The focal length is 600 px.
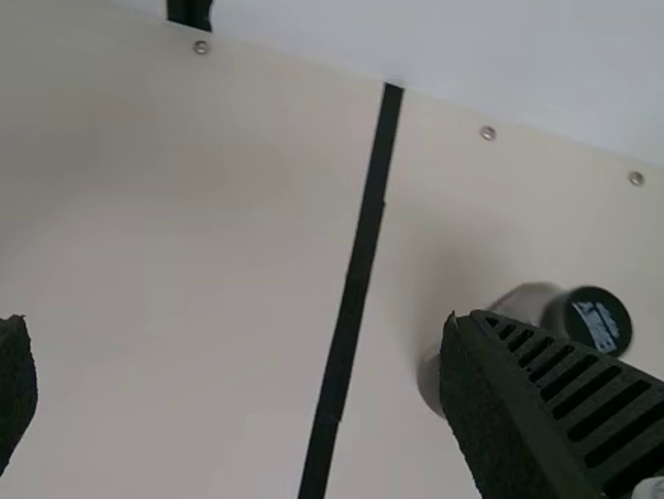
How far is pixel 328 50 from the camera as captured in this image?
0.512 metres

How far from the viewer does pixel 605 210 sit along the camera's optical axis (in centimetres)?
53.3

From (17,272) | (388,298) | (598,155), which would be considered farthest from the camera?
(598,155)

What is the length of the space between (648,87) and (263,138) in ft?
0.988

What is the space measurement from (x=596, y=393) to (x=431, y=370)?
34.1 cm

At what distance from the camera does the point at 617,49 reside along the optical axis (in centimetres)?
46.2

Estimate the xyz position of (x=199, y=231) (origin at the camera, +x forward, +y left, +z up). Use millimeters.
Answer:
(443, 100, 13)

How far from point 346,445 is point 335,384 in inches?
1.68

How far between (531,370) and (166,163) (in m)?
0.406

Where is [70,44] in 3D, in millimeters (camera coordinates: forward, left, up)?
(479, 213, 167)

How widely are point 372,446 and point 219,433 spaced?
107 millimetres

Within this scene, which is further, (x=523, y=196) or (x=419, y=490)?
(x=523, y=196)

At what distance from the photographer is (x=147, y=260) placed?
42.6 cm

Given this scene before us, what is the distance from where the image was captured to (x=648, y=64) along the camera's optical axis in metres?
0.468

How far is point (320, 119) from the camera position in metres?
0.504

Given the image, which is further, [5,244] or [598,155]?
[598,155]

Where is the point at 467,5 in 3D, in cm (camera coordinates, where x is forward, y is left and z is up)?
(44.9, -9.6, 17.5)

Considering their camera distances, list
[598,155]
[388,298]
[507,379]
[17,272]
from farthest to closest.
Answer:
1. [598,155]
2. [388,298]
3. [17,272]
4. [507,379]

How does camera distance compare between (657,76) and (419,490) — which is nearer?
(419,490)

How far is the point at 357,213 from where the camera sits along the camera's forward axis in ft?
1.569

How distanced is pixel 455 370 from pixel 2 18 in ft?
1.681

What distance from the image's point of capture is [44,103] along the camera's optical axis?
45.5 centimetres

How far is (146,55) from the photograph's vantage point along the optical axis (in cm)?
49.1
